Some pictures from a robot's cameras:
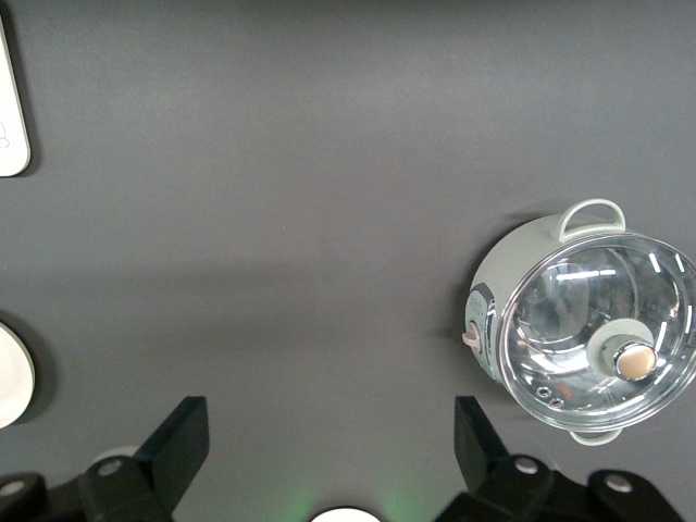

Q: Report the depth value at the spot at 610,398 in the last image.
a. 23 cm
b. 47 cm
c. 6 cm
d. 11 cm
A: b.
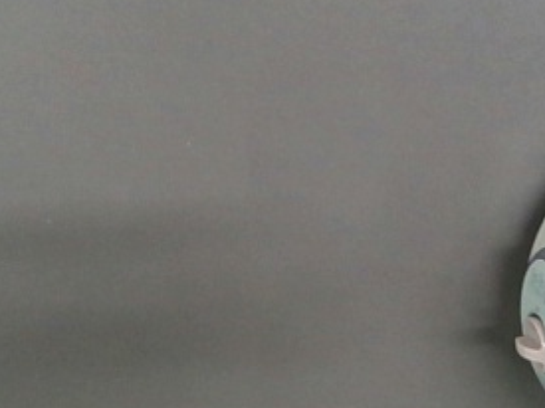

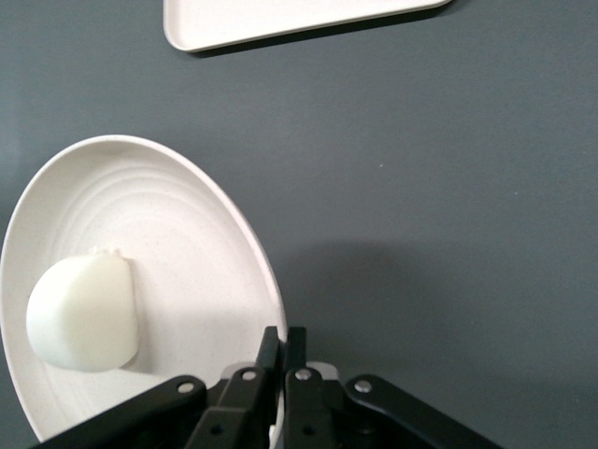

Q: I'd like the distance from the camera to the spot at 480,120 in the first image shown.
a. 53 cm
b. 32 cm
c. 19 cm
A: a.
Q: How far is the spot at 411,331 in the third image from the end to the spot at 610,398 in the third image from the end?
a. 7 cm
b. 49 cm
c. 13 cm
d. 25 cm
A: d.
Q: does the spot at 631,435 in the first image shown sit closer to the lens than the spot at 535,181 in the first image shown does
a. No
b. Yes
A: a.
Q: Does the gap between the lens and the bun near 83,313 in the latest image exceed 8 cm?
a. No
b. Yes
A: b.
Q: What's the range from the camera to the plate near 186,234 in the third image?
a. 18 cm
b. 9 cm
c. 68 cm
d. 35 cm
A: a.
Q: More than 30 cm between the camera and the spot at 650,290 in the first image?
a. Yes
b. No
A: a.
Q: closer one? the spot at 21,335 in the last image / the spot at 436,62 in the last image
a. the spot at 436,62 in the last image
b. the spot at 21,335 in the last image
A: b.
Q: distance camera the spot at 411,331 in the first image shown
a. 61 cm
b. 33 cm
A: a.
